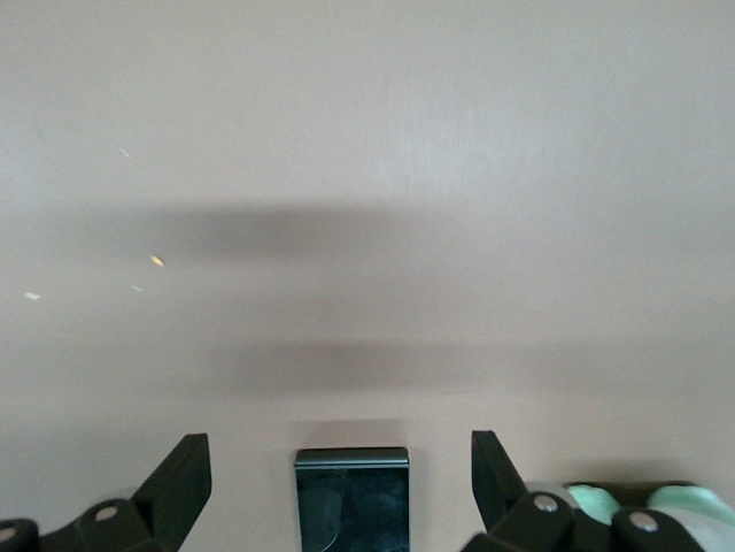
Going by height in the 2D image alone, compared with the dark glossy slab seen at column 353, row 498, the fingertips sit higher.
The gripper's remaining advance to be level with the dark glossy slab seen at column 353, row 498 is 4.0 inches.
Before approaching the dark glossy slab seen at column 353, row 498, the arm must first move 0.0 inches right and 3.6 inches down.
